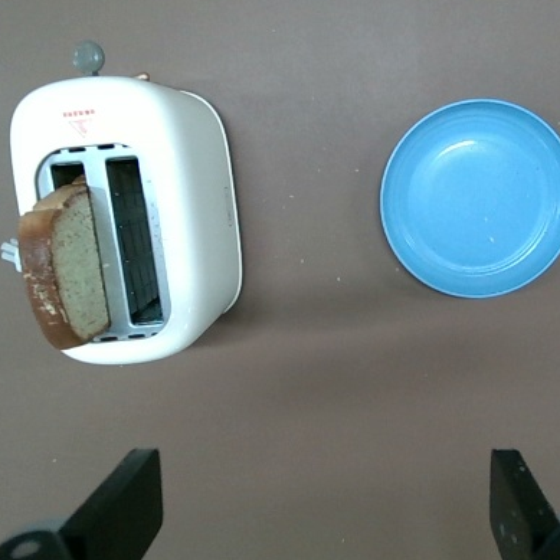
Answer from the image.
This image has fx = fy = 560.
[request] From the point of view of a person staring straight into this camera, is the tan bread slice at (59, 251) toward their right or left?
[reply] Right.
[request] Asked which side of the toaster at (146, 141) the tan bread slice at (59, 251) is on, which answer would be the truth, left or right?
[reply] Left.
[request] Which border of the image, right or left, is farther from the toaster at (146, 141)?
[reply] Right.
